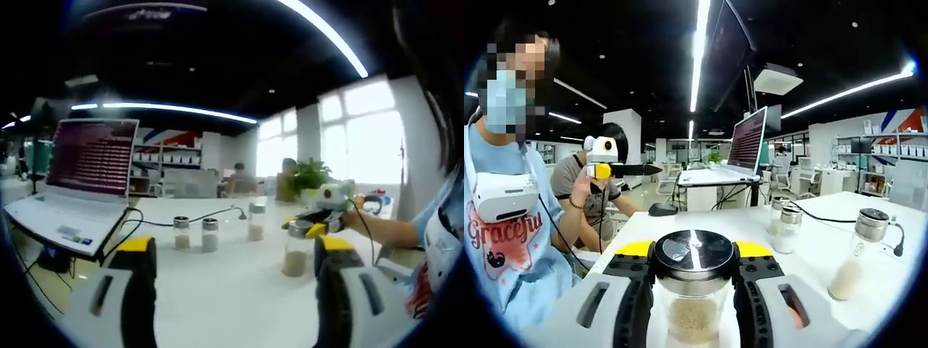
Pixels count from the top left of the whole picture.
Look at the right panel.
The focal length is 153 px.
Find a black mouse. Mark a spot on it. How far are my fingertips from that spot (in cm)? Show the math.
Where the fingertips would meet: pixel (707, 236), depth: about 12.8 cm
Black mouse: pixel (661, 210), depth: about 47.8 cm
Ahead = object depth - fingertip depth = 47.8 - 12.8 = 35.0 cm
Right of the fingertips: about -12.0 cm
Down from the fingertips: about 6.5 cm
Distance = sqrt(ahead^2 + right^2 + down^2) = sqrt(35.0^2 + (-12.0)^2 + 6.5^2) = 37.6 cm
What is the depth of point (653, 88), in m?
3.172
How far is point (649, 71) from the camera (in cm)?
249.4
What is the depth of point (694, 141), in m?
5.239
